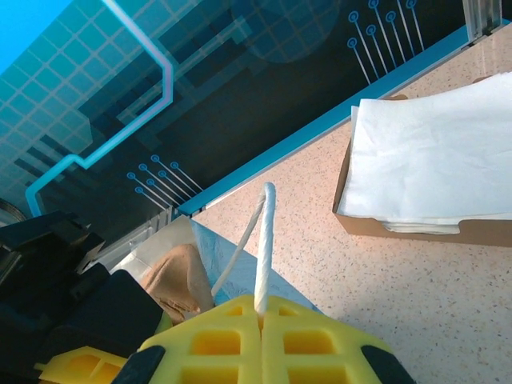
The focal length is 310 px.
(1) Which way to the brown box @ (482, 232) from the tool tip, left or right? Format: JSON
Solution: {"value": "right"}
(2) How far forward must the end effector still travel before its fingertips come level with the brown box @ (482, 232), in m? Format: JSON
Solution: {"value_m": 0.205}
